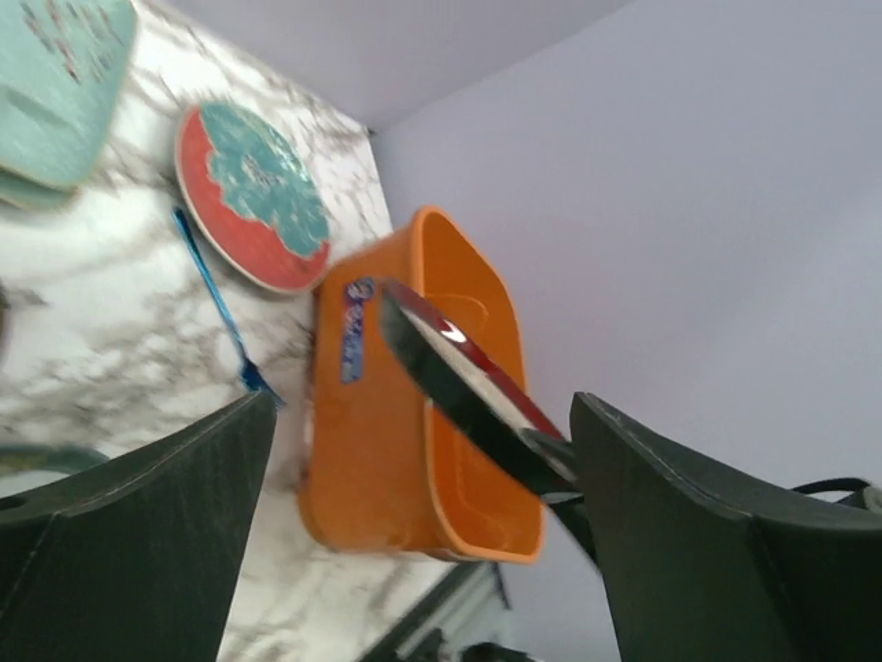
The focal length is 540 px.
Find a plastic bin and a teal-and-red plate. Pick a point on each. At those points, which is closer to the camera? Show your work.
Plastic bin: at (396, 482), depth ≈ 46.9 cm
Teal-and-red plate: at (252, 199), depth ≈ 58.8 cm
Compare the depths: 46.9 < 58.8
Answer: plastic bin
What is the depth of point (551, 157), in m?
0.830
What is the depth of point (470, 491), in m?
0.730
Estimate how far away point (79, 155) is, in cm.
39.9
